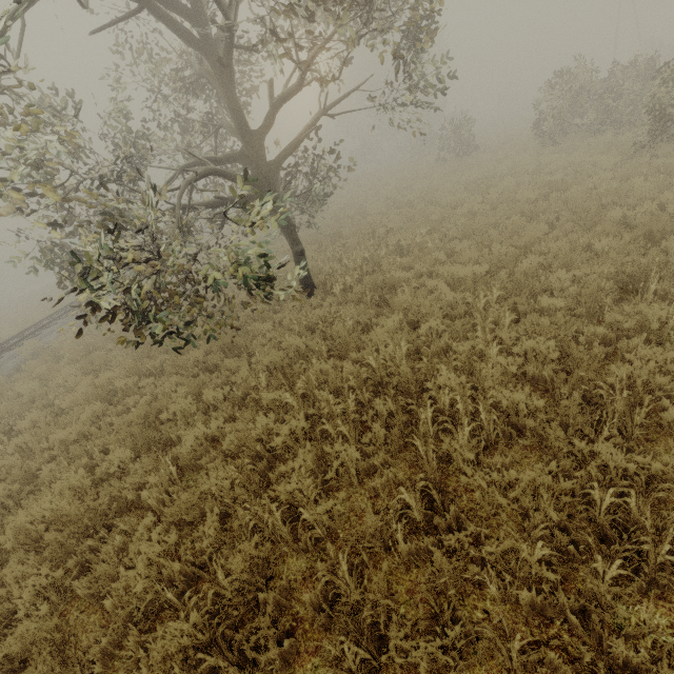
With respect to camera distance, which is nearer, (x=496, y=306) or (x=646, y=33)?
(x=496, y=306)

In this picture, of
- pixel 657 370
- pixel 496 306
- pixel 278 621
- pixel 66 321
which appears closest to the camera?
pixel 278 621

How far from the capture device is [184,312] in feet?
20.8

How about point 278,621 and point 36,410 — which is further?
point 36,410

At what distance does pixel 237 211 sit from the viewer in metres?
11.5

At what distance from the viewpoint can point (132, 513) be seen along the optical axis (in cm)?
521

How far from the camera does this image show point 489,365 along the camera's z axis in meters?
4.71

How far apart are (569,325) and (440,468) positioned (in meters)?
3.16

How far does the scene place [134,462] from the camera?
229 inches

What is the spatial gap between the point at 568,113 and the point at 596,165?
6.96 metres

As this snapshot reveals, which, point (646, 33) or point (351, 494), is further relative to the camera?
point (646, 33)

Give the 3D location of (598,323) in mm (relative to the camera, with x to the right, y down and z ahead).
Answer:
(4344, -219, 5594)

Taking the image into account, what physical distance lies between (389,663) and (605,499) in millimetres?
2347

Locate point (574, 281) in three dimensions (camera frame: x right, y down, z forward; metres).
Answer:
(4.80, -1.12, 6.82)

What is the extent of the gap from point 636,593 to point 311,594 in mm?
2838

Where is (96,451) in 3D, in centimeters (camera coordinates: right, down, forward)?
(-465, 221, 651)

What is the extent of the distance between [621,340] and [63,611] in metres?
8.27

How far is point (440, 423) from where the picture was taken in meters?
4.71

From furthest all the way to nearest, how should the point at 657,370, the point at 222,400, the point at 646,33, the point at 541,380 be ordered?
the point at 646,33, the point at 222,400, the point at 541,380, the point at 657,370

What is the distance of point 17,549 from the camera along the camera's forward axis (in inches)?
191

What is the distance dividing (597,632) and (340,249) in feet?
38.9

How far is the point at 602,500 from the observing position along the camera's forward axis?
301 centimetres
